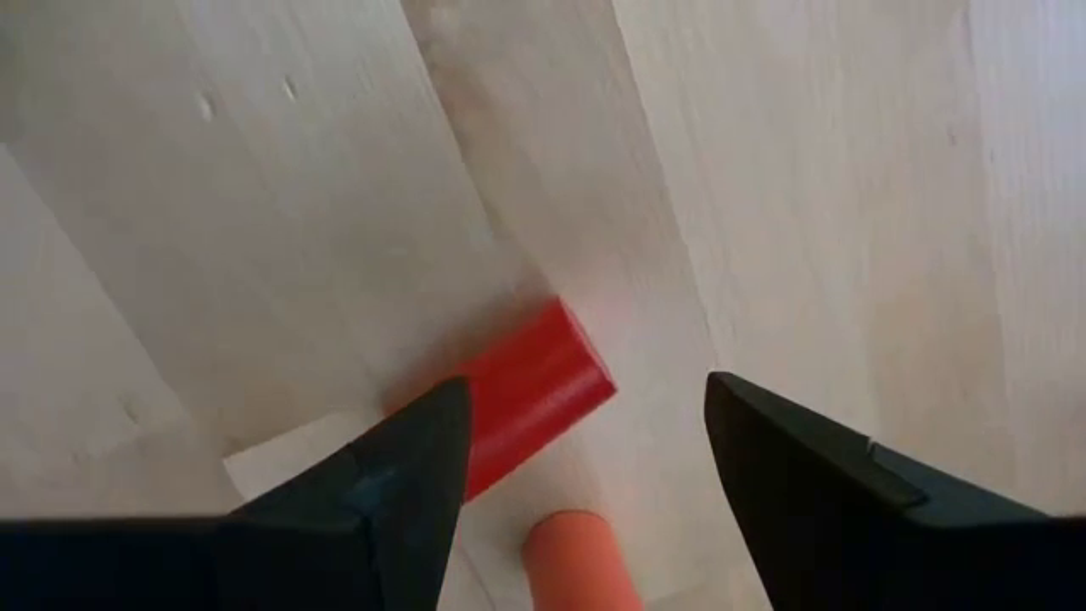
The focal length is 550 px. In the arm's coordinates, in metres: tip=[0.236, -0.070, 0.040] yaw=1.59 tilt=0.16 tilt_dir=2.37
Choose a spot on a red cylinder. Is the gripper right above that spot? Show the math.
Red cylinder: pixel (511, 399)
Going straight down, the gripper lands at: (563, 359)
Offset right in the image ≈ -0.012 m
Offset up in the image ≈ -0.010 m
Image right, in the arm's axes = (cos(yaw), sin(yaw)) = (cos(1.59), sin(1.59)) = (-0.019, 1.000)
Image up, in the arm's axes = (-sin(yaw), cos(yaw)) = (-1.000, -0.019)
Move = offset right × image right + offset up × image up = -0.012 × (-0.019, 1.000) + (-0.010) × (-1.000, -0.019) = (0.010, -0.012) m
New position = tip + move = (0.236, -0.070) + (0.010, -0.012) = (0.246, -0.082) m
Distance to move = √(0.010² + (-0.012)²) = 0.016 m
Lined up (within 0.02 m)? 0.016 < 0.02, so yes
